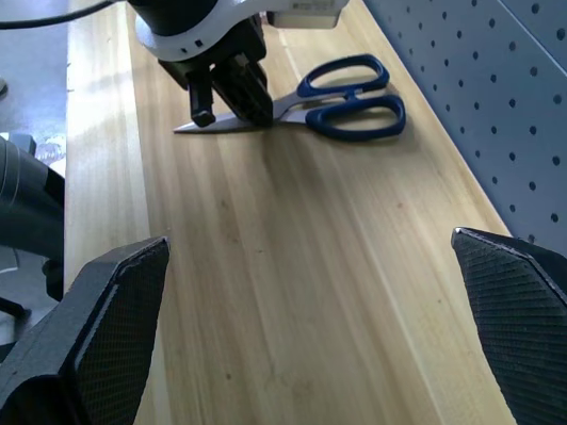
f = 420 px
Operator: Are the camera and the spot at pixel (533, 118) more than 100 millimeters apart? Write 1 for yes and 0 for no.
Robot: 1
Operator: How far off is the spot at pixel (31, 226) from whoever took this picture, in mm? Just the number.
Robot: 407
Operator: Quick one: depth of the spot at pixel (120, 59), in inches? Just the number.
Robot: 14.3
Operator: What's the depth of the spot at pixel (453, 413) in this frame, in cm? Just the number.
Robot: 22.0
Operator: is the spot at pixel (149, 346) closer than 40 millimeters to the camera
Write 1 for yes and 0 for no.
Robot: 0
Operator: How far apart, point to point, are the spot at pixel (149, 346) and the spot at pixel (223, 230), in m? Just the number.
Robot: 0.187
